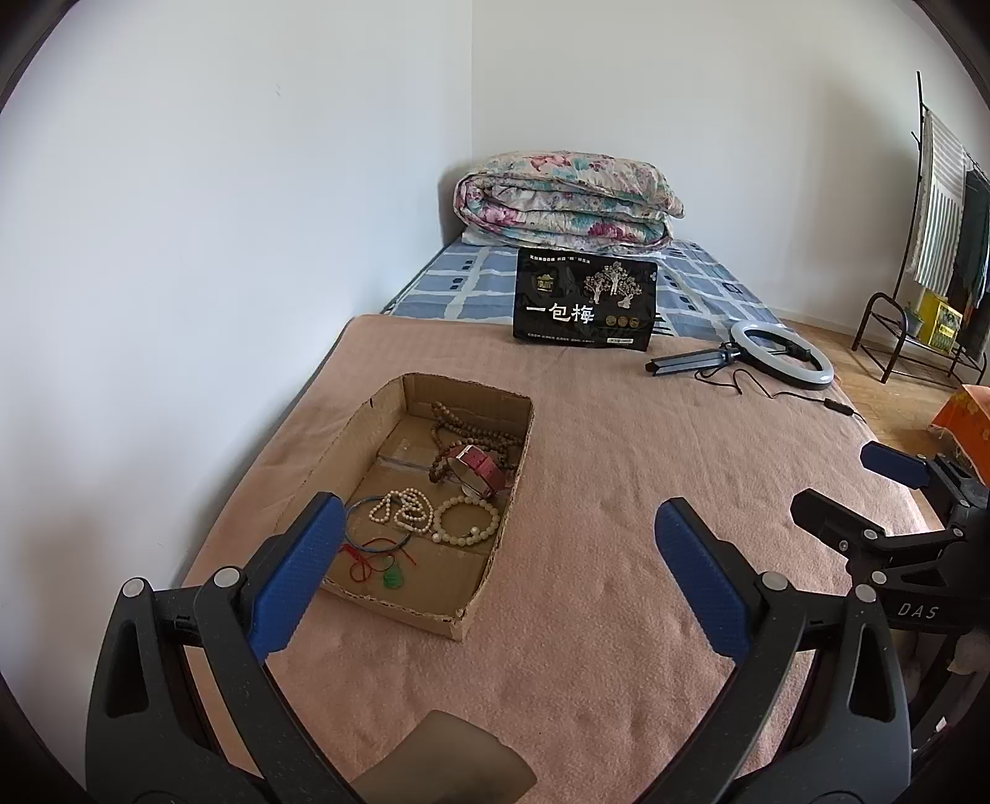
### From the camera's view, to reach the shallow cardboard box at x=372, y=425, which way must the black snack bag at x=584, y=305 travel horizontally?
left

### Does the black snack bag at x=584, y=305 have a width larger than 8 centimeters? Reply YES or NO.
YES.

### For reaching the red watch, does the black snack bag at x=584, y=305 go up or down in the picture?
down

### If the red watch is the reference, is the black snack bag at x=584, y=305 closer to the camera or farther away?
farther

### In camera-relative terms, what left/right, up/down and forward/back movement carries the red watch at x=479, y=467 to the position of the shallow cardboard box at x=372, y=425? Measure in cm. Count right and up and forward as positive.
[-12.1, +2.9, +7.1]

